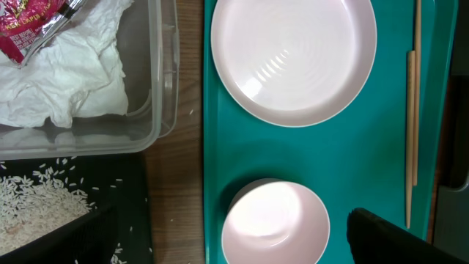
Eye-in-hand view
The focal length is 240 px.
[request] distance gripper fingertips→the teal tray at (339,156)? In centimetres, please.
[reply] Approximately 25 centimetres.
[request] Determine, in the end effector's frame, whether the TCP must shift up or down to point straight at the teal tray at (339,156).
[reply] Down.
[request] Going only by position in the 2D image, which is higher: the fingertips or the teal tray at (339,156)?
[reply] The teal tray at (339,156).
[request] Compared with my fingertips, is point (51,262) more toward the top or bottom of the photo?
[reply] Bottom.
